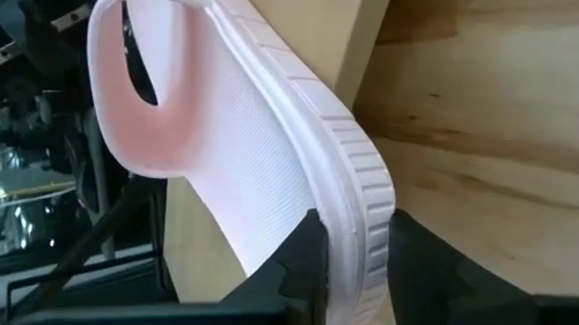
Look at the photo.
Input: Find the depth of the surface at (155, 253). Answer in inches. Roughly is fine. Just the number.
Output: 23
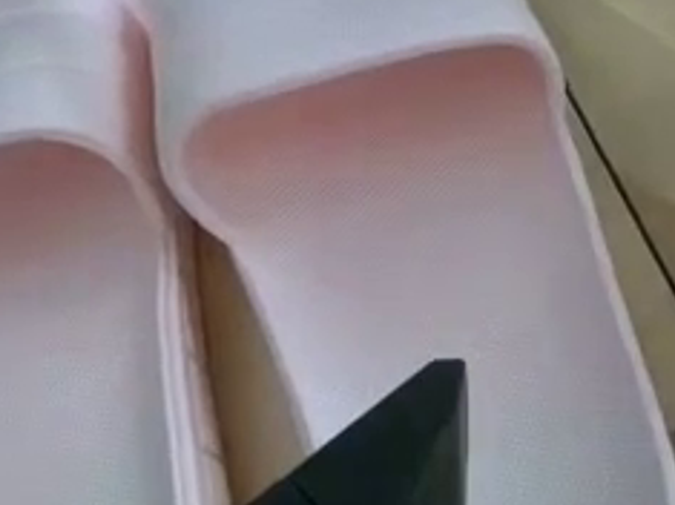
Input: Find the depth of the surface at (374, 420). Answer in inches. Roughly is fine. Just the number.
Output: 3
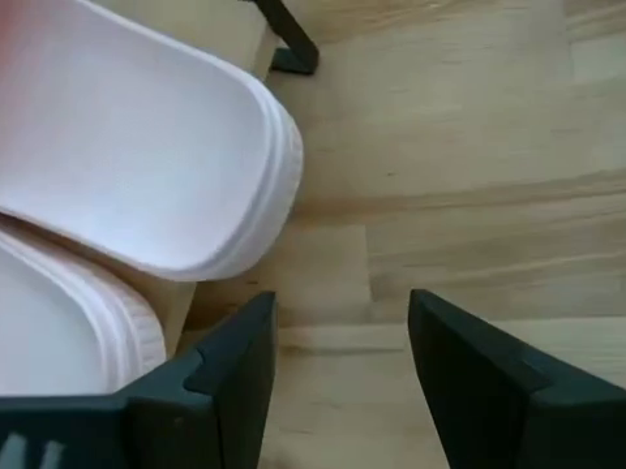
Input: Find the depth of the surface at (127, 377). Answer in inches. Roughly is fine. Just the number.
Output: 5
